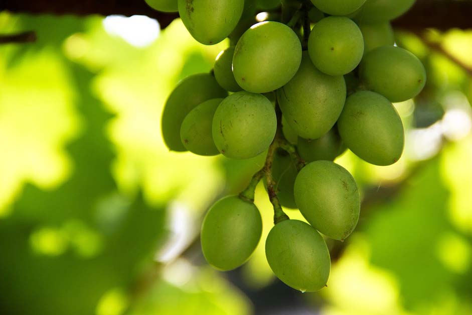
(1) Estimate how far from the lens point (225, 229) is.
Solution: 219 mm.
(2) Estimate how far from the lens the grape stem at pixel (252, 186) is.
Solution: 227 mm.
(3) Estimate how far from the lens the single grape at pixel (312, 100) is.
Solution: 217 mm.
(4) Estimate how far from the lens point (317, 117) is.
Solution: 217 mm.
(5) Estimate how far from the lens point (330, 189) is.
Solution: 210 mm.
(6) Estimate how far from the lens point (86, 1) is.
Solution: 267 mm.
